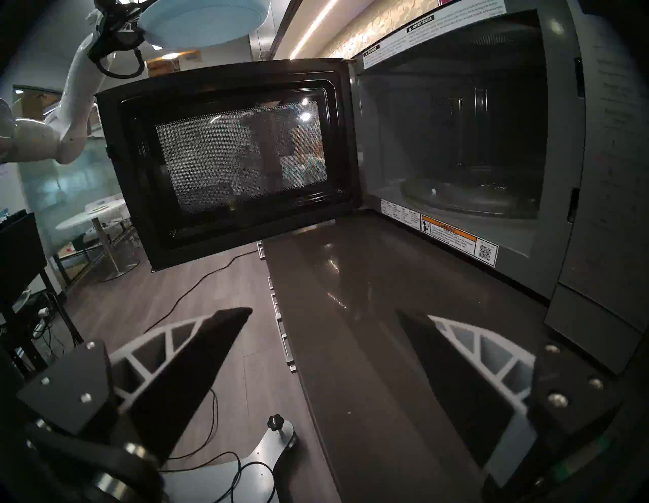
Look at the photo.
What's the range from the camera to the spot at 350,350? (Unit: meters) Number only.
0.215
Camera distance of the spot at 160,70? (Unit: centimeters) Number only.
361.6
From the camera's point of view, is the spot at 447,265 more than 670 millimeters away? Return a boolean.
False
